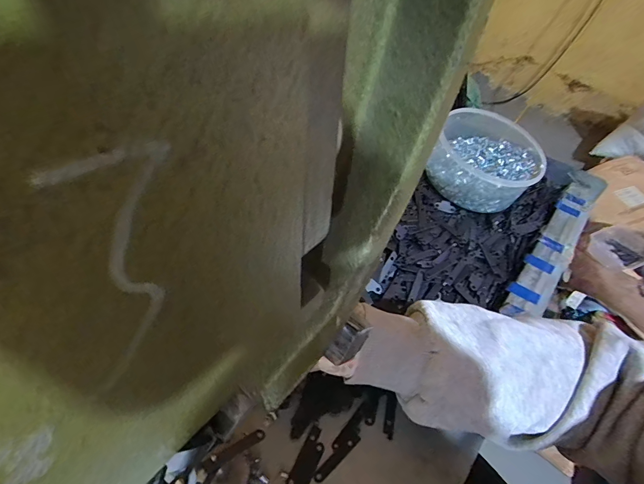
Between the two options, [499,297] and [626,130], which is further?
[626,130]

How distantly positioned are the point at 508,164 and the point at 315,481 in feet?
1.494

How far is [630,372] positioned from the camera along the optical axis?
28.1 centimetres

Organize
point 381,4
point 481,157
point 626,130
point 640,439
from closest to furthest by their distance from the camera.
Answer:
point 381,4, point 640,439, point 481,157, point 626,130

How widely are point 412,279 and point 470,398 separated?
166 millimetres

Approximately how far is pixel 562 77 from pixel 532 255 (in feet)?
8.156

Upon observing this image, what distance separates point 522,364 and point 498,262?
0.631 feet

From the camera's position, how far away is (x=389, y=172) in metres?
0.140

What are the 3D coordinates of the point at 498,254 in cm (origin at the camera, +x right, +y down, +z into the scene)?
(22.5, 1.5, 46.9)

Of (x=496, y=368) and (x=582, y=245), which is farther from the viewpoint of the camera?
(x=582, y=245)

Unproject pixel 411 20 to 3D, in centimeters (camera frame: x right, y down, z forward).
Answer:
(3.0, -7.3, 12.2)

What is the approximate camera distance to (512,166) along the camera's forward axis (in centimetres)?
51.1

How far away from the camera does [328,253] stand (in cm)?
15.4

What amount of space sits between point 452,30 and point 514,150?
49.2 cm

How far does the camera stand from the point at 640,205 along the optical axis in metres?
1.593

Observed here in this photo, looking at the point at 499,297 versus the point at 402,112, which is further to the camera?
the point at 499,297

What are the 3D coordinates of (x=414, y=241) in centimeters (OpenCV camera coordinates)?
(11.5, -0.1, 45.6)

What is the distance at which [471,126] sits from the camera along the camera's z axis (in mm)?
573

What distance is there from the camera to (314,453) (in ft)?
1.024

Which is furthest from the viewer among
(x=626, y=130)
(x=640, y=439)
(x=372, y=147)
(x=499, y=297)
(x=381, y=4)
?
(x=626, y=130)

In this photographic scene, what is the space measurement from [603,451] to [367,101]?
32.3 centimetres

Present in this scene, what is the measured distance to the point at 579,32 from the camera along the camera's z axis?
6.384 feet

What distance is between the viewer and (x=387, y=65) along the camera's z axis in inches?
5.18
